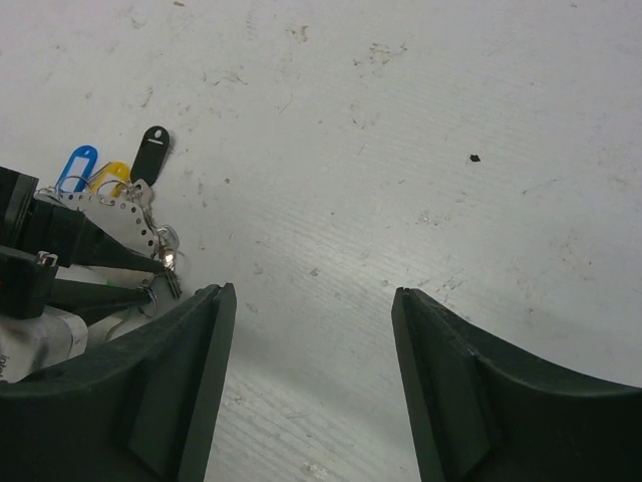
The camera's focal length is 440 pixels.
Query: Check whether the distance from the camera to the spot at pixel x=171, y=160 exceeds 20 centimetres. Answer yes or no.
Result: Yes.
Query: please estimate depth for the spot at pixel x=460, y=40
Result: 29.2 centimetres.
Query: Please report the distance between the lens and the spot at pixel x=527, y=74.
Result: 27.2 centimetres.
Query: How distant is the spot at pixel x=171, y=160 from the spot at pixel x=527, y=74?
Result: 25.0 centimetres.
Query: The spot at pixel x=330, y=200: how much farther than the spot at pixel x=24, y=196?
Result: 10.2 centimetres.
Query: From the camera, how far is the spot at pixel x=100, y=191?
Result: 32.9 centimetres.
